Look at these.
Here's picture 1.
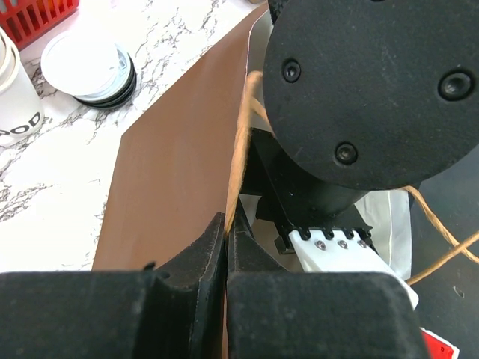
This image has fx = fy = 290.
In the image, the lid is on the left.
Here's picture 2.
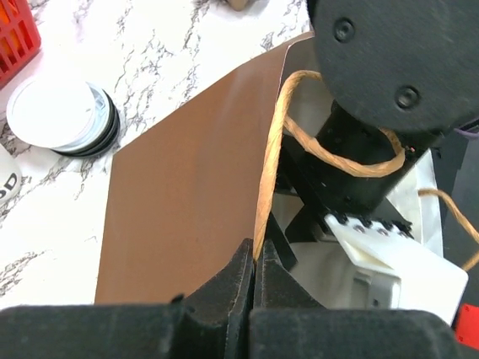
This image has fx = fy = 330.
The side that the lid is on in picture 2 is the left.
